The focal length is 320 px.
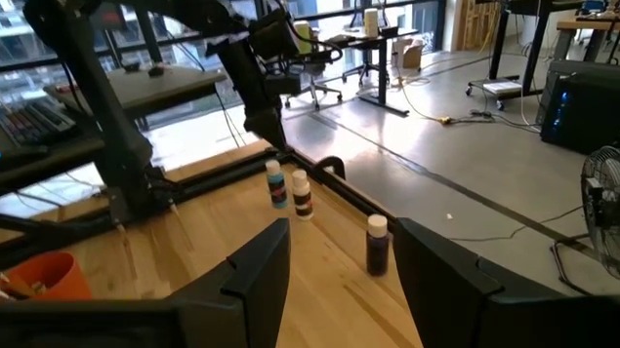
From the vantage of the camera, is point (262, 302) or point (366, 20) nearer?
point (262, 302)

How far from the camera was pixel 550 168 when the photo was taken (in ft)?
7.131

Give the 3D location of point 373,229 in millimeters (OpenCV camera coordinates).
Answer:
(90, 79, 448)

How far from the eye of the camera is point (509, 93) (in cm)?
311.0

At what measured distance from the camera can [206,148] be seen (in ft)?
9.735

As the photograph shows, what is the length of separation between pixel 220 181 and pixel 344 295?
0.433 meters

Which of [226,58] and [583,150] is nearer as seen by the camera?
[226,58]

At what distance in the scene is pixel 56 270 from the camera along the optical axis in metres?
0.429

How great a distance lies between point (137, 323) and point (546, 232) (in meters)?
2.097

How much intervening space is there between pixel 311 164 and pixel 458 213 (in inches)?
55.98

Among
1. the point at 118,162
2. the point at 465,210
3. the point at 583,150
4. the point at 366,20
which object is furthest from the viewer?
the point at 366,20

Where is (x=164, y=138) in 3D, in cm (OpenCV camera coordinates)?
(-149.8, -36.3, 327.3)

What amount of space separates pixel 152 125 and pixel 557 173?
12.483 feet

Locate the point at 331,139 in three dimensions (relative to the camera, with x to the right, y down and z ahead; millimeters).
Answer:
(200, -316, 2917)

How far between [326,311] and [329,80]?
393.2 cm

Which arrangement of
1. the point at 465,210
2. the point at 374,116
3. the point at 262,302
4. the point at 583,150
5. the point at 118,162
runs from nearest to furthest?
the point at 262,302 → the point at 118,162 → the point at 465,210 → the point at 583,150 → the point at 374,116

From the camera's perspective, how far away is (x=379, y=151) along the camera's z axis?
2.623m

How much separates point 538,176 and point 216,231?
2.282m

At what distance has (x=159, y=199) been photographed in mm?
686

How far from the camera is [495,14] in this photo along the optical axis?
4840mm

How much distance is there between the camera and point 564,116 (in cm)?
233.7

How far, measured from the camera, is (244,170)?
0.803 meters

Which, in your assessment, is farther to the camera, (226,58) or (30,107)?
(30,107)
